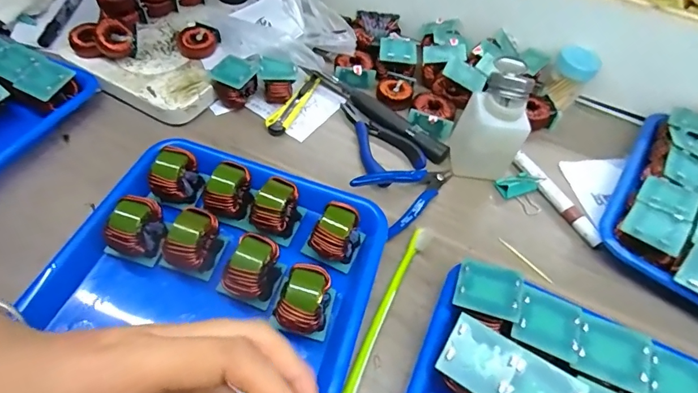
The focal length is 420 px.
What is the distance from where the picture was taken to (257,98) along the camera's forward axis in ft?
1.650

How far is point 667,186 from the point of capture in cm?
44.0

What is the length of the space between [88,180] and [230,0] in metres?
0.328

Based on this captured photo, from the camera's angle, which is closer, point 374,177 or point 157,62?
point 374,177

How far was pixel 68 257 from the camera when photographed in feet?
1.118

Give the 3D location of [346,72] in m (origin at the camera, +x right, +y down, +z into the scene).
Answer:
(-0.005, -0.157, 0.521)

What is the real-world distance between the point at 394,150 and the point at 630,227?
231 millimetres

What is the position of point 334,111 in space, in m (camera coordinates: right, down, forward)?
(-0.019, -0.106, 0.516)

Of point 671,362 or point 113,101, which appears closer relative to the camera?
point 671,362

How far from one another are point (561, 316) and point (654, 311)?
0.136 metres

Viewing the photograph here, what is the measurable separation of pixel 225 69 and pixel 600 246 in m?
0.434

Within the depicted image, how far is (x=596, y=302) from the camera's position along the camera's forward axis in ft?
1.343

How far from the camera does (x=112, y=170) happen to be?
41.5cm

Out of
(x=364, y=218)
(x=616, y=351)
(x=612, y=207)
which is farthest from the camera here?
(x=612, y=207)

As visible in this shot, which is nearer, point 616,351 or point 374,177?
point 616,351

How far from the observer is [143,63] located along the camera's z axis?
481 millimetres

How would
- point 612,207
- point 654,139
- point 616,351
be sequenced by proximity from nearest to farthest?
point 616,351 → point 612,207 → point 654,139

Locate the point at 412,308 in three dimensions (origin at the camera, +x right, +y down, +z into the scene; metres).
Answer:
(0.054, 0.097, 0.376)

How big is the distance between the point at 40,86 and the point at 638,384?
0.583 metres

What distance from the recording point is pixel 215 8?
0.576 m

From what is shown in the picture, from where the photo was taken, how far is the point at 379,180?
429 mm

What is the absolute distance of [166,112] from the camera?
0.447 meters

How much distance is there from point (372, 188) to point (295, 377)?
0.934ft
